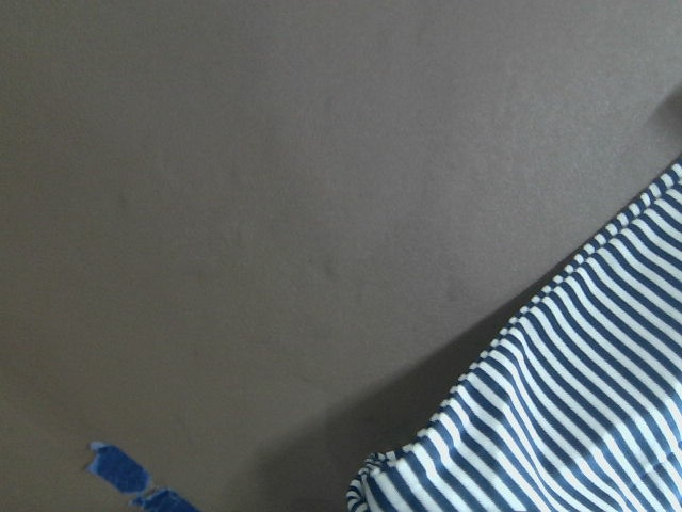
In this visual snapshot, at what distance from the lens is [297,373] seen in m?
0.16

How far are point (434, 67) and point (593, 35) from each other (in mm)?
65

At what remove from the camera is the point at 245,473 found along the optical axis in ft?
0.53

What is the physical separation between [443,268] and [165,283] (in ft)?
0.30

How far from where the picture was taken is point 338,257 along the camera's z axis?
0.17m

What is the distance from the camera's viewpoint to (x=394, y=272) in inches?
6.69

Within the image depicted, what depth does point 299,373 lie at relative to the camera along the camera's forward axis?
6.47 inches

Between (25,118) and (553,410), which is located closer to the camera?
(25,118)

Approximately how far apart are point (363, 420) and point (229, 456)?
0.05 m

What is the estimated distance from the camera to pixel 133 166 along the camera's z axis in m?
0.15

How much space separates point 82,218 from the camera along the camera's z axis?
150 millimetres

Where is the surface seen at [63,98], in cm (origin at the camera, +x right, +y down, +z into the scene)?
(-8.3, -4.8, 14.8)

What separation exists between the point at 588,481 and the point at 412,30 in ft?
0.55

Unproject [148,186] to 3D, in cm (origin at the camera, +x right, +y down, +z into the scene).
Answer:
(-6.0, -2.3, 15.3)

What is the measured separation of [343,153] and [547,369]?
0.11 metres

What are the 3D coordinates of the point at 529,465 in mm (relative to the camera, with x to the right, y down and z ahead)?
(63, 69, 166)

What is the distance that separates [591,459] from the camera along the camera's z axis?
174mm

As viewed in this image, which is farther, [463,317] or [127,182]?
[463,317]

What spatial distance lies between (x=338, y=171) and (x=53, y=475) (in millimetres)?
129

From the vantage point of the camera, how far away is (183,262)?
0.16 metres

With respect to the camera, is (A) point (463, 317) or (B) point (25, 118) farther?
(A) point (463, 317)
